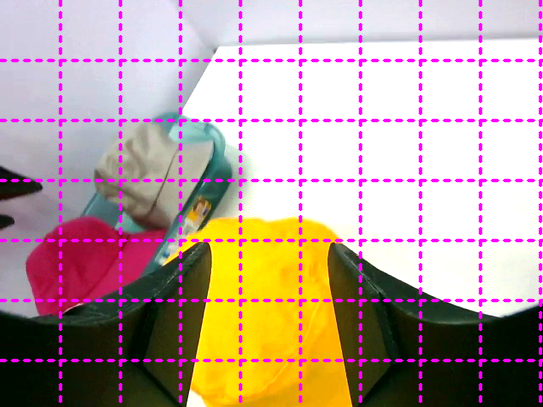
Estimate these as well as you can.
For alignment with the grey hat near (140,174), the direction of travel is left.
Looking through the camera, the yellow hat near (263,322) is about 234 mm away.
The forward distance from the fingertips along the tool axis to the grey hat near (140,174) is 286 mm.
